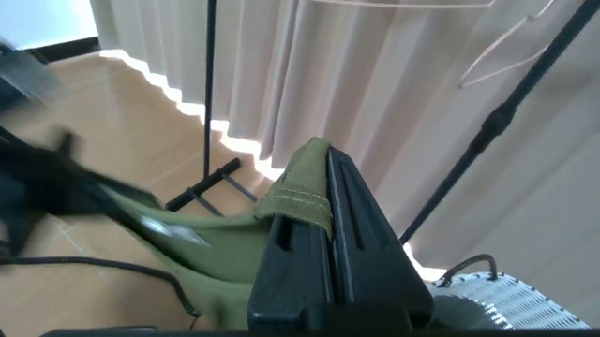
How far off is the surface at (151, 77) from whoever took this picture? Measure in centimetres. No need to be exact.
159 centimeters.

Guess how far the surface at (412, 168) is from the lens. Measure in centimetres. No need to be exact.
105 centimeters.

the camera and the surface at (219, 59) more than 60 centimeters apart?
Yes.

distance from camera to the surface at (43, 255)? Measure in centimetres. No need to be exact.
100 centimeters.

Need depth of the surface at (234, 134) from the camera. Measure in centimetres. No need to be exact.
142 centimeters.

